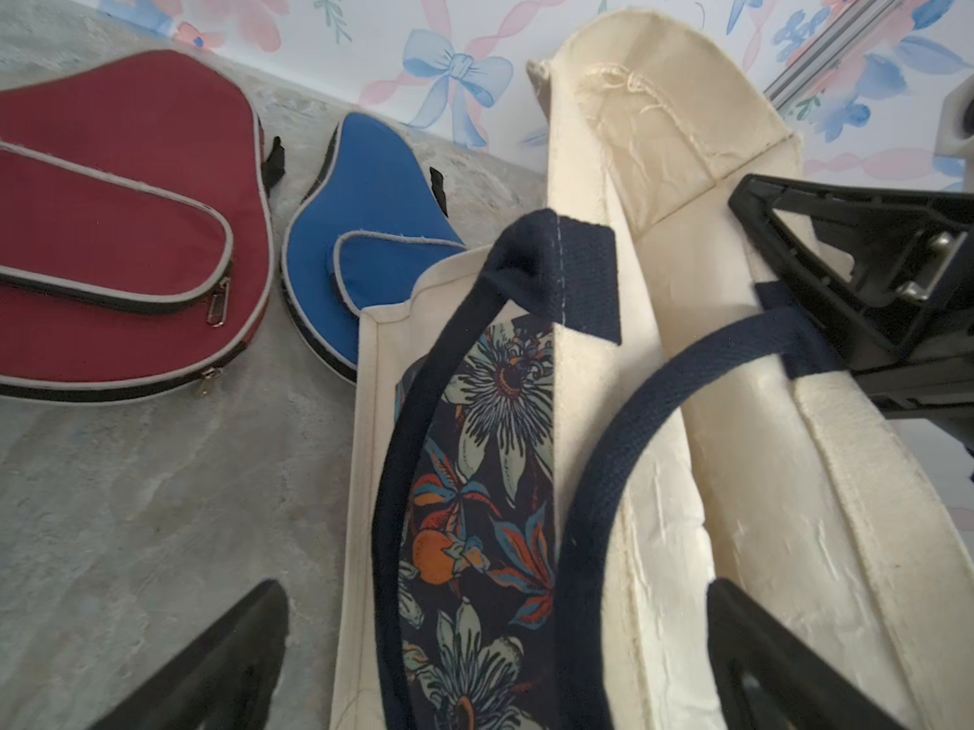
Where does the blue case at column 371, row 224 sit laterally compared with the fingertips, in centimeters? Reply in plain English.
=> The TCP must translate sideways to align with the blue case at column 371, row 224, by 10.9 centimeters left.
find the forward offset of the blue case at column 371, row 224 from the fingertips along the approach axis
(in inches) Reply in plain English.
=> Along the gripper's pointing direction, the blue case at column 371, row 224 lies ahead of the fingertips by 12.4 inches.
